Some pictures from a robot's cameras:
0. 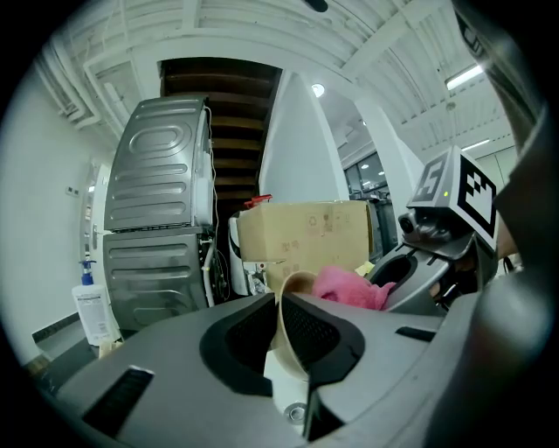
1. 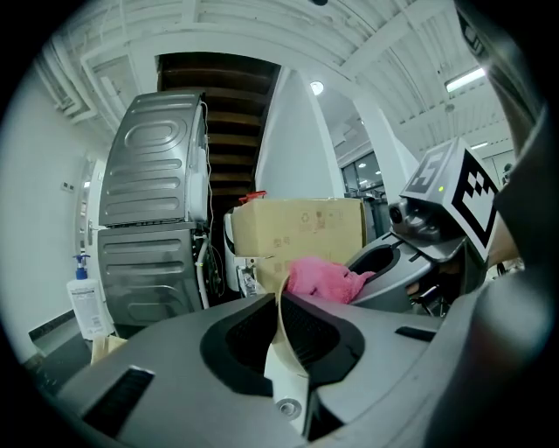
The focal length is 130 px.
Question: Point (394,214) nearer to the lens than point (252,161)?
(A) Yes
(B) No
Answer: A

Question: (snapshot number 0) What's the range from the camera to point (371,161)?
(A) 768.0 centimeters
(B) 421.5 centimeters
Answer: B

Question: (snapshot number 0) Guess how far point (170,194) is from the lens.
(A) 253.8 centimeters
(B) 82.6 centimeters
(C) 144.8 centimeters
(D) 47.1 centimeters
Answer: D

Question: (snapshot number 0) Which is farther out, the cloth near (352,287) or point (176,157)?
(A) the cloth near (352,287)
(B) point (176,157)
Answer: B

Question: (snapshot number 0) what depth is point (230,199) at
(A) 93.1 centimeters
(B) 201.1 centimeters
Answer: B

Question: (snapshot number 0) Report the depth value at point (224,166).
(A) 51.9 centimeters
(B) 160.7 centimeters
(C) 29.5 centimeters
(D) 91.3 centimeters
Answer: B

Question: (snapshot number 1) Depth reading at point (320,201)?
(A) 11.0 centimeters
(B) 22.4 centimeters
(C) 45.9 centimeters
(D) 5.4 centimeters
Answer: C

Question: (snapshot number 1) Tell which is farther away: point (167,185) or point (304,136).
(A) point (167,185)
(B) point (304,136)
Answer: B

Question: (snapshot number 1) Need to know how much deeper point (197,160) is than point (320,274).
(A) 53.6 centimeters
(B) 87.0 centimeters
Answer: A

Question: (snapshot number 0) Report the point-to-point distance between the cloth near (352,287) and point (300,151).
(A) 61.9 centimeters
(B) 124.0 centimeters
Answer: B

